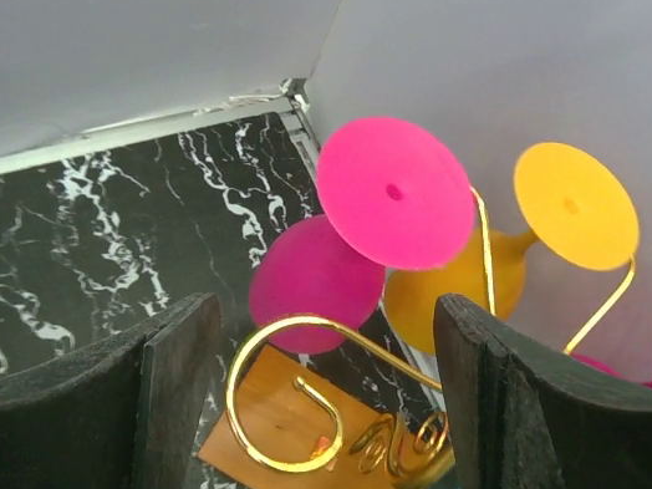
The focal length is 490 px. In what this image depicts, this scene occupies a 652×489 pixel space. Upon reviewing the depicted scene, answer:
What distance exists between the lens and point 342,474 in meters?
0.465

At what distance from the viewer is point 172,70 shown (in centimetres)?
54.3

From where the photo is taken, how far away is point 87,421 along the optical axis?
76 mm

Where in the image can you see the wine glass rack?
(326, 321)

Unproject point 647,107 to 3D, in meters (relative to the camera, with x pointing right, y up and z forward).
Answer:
(0.190, 0.081, 0.278)

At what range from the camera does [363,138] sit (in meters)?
0.219

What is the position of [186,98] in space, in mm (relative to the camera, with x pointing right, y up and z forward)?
(-166, 173, 590)

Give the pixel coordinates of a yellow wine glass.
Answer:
(575, 205)

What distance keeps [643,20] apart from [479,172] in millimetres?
170

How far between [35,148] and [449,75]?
0.426 meters

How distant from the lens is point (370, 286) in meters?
0.281

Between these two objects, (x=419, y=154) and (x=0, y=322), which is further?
(x=0, y=322)

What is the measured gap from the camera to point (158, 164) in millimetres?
556

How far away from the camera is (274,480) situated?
0.445 m

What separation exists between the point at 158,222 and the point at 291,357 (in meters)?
0.202

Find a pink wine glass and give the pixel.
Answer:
[395,193]

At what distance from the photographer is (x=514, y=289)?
303 mm

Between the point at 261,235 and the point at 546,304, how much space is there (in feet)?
1.015

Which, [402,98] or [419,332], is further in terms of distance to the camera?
[402,98]

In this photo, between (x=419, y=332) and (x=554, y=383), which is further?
(x=419, y=332)
